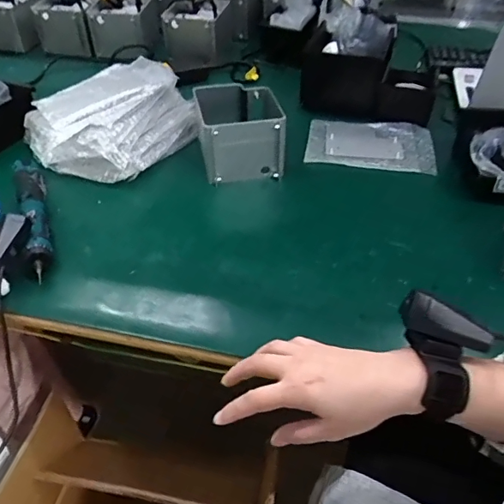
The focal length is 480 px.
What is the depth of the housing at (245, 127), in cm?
80.3
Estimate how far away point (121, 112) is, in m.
0.77
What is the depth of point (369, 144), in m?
0.88
